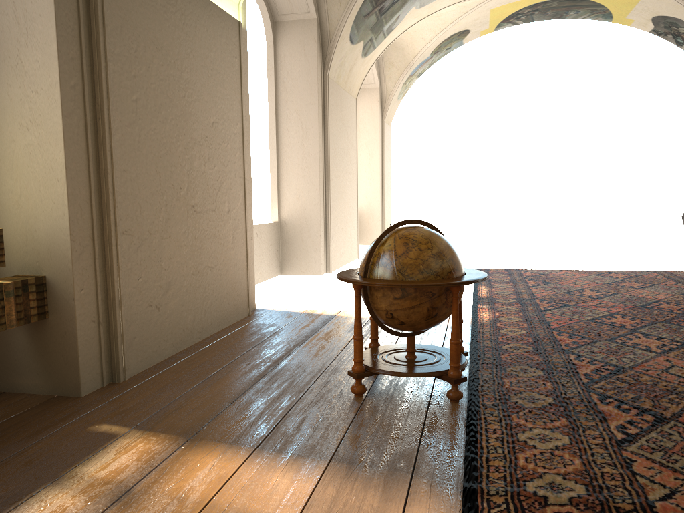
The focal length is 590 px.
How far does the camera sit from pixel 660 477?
3357 mm

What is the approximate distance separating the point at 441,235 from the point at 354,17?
8840 mm

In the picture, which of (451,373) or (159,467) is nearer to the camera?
(159,467)

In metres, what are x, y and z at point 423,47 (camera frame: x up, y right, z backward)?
(6.95, 2.55, -18.60)

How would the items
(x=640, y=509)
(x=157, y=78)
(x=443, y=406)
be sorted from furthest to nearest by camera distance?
(x=157, y=78) → (x=443, y=406) → (x=640, y=509)

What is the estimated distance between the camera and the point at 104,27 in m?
5.05

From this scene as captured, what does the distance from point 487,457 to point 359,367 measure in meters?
1.46

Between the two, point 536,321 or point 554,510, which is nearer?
point 554,510

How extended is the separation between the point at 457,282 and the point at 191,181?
3.49 m

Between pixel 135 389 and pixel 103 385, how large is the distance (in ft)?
1.03

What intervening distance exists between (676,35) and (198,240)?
718 inches

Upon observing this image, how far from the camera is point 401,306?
15.5 ft

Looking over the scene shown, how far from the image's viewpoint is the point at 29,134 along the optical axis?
4.78m

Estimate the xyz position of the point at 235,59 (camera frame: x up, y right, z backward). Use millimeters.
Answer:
(2750, -1401, -7785)

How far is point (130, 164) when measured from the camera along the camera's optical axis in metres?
5.47

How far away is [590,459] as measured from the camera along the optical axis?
3.62m

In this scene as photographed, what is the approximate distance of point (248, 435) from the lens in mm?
4127

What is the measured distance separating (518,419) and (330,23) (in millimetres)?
10025

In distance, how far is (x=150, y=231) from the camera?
229 inches

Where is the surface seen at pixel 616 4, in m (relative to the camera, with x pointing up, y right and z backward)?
(7.98, 8.31, -17.91)

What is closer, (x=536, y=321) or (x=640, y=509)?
(x=640, y=509)

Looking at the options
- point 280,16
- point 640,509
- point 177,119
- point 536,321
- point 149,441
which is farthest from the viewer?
point 280,16

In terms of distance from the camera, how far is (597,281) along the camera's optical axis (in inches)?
430
